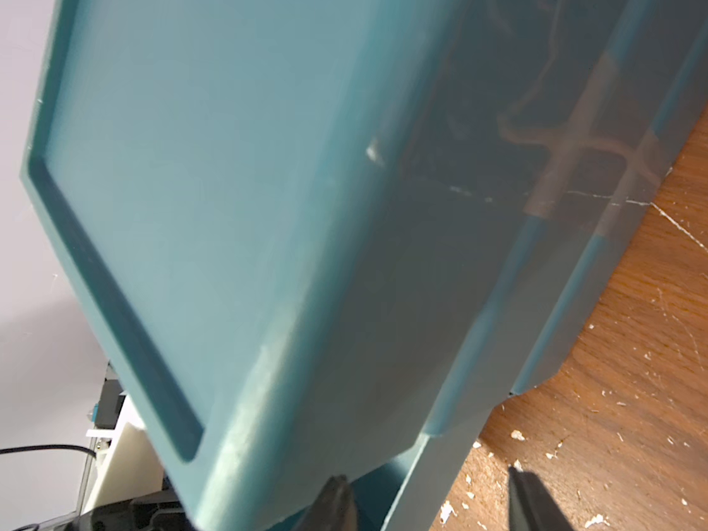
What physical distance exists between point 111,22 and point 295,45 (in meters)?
0.109

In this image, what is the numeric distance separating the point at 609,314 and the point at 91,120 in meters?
0.265

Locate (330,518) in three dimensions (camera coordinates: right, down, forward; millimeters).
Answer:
(-4, 42, 78)

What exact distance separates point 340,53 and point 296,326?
0.042m

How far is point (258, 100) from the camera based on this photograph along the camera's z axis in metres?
0.085

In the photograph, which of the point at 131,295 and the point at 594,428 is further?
the point at 594,428

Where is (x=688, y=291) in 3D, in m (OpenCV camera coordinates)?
(0.183, 0.013, 0.211)

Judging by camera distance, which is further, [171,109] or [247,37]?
[171,109]

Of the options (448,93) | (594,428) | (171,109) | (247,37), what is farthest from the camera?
(594,428)

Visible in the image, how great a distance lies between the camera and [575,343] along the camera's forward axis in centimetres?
24.8

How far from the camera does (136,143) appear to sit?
129 mm

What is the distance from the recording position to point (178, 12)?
11.6 cm

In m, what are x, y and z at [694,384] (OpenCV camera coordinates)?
(0.182, 0.059, 0.207)

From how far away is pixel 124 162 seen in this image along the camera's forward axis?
0.440 ft

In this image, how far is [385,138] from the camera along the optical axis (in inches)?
2.44

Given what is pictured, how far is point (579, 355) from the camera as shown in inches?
9.69

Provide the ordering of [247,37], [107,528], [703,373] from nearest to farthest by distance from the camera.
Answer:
[247,37] → [703,373] → [107,528]

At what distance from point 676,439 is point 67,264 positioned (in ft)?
0.935

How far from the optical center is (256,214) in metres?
0.084

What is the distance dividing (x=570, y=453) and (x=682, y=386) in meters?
0.074

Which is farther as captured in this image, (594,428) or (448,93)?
(594,428)

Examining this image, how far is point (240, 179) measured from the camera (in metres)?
0.088
